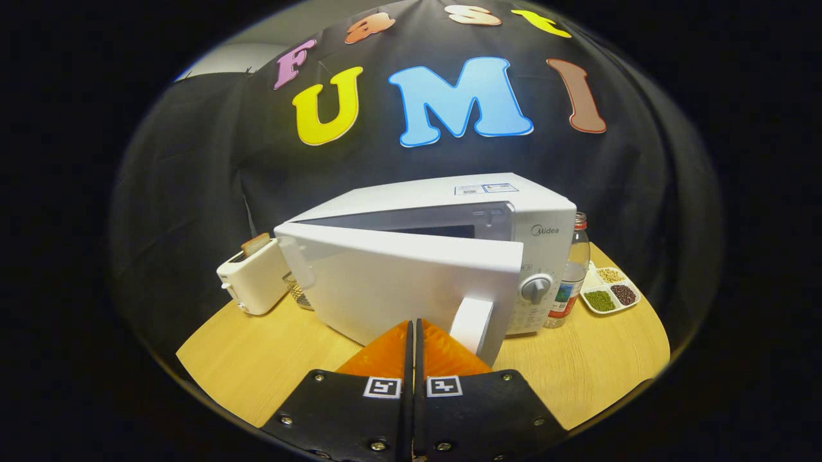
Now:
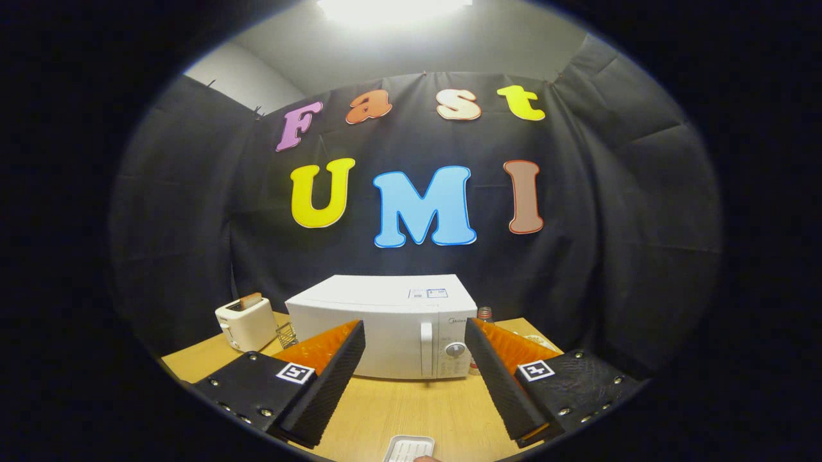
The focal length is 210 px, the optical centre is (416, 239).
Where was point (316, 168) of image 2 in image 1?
[319, 86]
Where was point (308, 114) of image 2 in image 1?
[302, 51]
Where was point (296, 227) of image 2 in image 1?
[305, 149]
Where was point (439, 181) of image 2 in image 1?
[472, 71]
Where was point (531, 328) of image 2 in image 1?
[604, 258]
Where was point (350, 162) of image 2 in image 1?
[357, 69]
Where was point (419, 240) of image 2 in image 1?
[458, 132]
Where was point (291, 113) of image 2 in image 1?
[283, 57]
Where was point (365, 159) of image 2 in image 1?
[374, 66]
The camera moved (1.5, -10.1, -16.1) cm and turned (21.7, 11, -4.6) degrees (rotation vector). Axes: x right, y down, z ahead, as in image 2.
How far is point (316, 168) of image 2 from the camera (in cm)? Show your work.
In image 1: (319, 86)
Lens distortion: too large to triangulate
Depth by eye ≈ 79.6 cm
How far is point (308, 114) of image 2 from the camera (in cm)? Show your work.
In image 1: (302, 51)
Lens distortion: too large to triangulate
Depth by eye ≈ 83.2 cm
